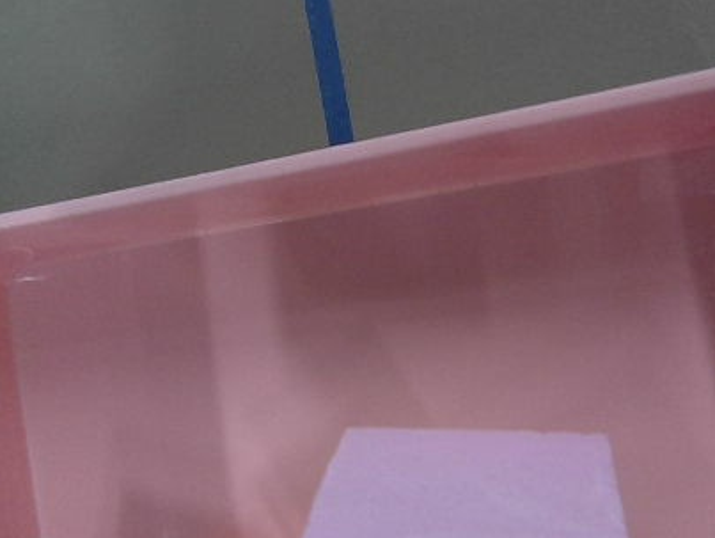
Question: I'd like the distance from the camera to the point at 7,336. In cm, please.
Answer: 36 cm.

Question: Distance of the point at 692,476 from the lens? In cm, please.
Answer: 27 cm.

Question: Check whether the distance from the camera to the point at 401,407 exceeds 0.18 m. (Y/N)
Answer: Y.

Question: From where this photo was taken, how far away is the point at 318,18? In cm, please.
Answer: 31 cm.

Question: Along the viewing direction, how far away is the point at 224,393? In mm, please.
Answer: 328 mm.

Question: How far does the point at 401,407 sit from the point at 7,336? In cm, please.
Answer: 17 cm.

